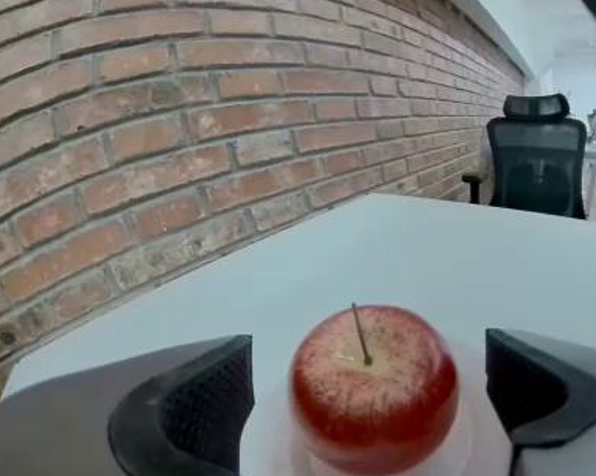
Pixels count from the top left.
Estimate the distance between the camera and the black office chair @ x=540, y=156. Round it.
Approximately 0.64 metres
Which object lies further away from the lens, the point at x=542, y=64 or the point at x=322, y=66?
The point at x=542, y=64
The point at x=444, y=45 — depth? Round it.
Approximately 0.61 metres
